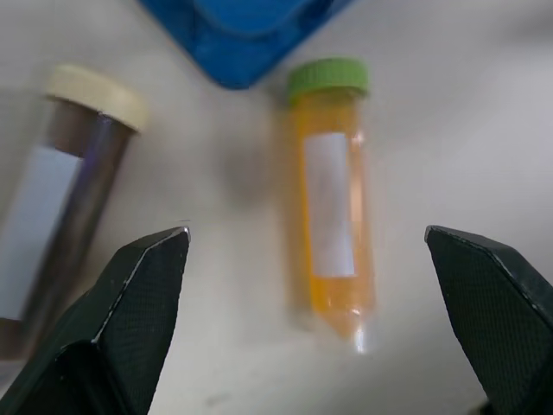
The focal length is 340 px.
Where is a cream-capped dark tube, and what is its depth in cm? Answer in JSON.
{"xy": [97, 114], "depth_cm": 12.5}
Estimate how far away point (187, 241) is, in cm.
9.9
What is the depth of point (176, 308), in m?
0.089
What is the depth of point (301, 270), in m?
0.162
